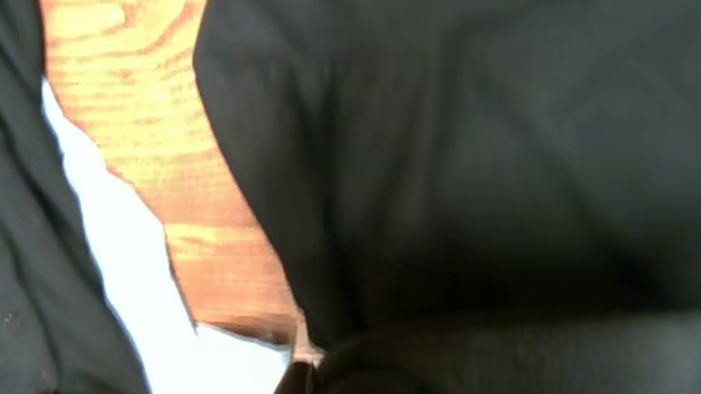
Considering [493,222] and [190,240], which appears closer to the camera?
[493,222]

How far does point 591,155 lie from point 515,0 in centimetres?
8.4

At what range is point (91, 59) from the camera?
10.35 inches

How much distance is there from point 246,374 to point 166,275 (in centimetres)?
7.7

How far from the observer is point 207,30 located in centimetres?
24.2

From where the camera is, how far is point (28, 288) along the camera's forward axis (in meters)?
0.27

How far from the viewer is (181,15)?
25.4 cm

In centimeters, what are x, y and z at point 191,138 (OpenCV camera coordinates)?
(-8.9, -3.3, 26.6)

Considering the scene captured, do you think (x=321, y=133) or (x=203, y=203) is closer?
(x=321, y=133)

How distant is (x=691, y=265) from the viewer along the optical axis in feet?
0.82

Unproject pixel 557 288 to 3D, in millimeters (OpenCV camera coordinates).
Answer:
(111, 49, 259)

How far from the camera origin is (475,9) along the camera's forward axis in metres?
0.24

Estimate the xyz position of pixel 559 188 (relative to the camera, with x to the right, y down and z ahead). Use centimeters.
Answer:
(10.6, -0.4, 24.9)

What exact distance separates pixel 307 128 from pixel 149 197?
0.10 m

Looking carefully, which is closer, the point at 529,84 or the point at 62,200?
the point at 529,84

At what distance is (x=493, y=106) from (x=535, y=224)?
2.56 inches

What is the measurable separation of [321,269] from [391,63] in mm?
115

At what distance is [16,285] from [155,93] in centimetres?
13.9

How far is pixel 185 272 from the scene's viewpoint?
0.28m

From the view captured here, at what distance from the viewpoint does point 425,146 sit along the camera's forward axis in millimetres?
249

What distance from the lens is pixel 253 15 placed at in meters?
0.24
